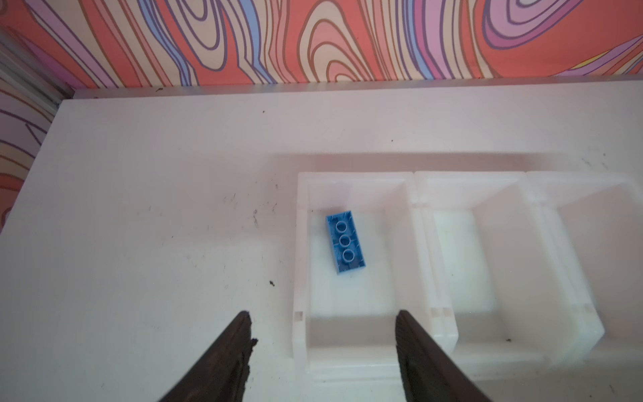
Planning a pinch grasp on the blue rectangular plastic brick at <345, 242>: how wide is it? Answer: Roughly 3.2 cm.
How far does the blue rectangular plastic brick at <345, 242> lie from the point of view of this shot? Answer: The blue rectangular plastic brick at <345, 242> sits about 26.6 cm away.
